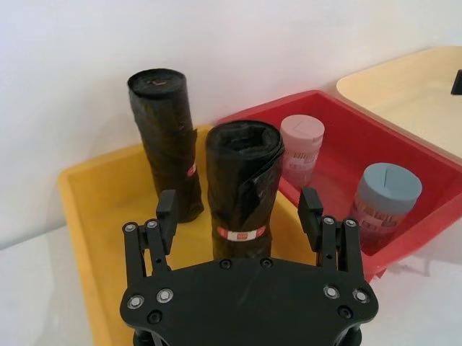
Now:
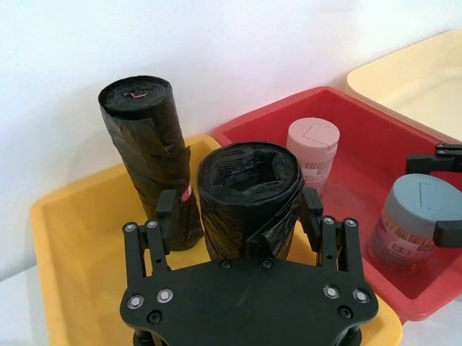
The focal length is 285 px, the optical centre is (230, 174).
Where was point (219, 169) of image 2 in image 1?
[222, 136]
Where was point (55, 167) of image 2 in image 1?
[81, 142]
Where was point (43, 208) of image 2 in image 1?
[69, 177]
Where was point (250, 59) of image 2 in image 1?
[252, 61]
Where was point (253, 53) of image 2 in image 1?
[254, 57]
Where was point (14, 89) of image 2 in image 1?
[58, 72]
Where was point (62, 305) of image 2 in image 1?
[88, 248]
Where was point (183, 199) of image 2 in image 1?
[189, 174]
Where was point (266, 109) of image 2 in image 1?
[263, 106]
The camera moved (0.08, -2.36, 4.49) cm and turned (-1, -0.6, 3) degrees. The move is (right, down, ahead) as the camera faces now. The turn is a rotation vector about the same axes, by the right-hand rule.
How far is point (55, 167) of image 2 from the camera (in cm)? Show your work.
Same point in image 1: (81, 142)
Lens distortion: small
Without the rotation = (81, 142) rotated by (1, 0.6, -3) degrees = (83, 145)
Shift in x = 83 − 55 = 28 px
Pixels from centre = 83 − 230 = -147 px
Depth = (focal length × move right − pixels from centre × move ahead) / shift = (285 × 0.08 − (-147) × 4.49) / 28 = (22.8 − (-660.03)) / 28 = 682.83 / 28 = 24.4 cm
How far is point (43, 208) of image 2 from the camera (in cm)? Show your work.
Same point in image 1: (69, 177)
Lens distortion: small
Without the rotation = (69, 177) rotated by (1, 0.6, -3) degrees = (73, 180)
Shift in x = 73 − 43 = 30 px
Pixels from centre = 73 − 230 = -157 px
Depth = (focal length × move right − pixels from centre × move ahead) / shift = (285 × 0.08 − (-157) × 4.49) / 30 = (22.8 − (-704.93)) / 30 = 727.73 / 30 = 24.3 cm
